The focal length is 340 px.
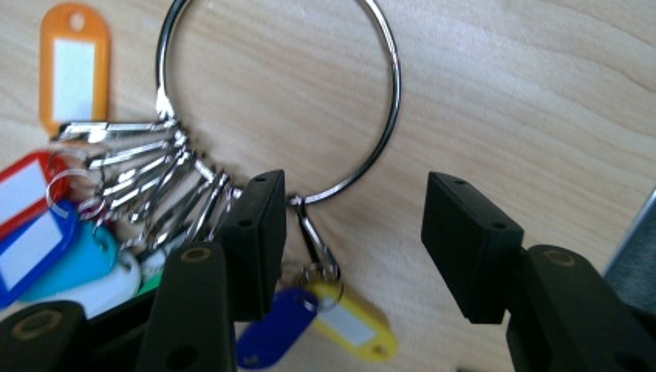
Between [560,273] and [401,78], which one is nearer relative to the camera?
[560,273]

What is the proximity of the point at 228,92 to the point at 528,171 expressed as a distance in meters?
0.118

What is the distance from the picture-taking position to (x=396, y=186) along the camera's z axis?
0.425ft

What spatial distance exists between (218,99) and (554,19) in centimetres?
12.4

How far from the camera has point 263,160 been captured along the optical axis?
0.413 ft

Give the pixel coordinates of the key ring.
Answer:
[341, 179]

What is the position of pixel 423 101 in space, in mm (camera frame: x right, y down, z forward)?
(35, -31, 124)

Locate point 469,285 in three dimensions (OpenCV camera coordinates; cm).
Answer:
(3.2, 2.3, 7.6)

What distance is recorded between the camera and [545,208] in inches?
5.27

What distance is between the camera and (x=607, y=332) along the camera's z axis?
0.162ft

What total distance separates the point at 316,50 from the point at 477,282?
91 mm

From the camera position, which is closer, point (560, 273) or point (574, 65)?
point (560, 273)

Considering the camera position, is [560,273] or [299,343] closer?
[560,273]

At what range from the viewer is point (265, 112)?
0.123m

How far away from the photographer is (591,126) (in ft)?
0.421

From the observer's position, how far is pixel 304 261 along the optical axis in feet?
0.434

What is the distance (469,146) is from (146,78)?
121 millimetres

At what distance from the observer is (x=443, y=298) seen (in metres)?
0.139
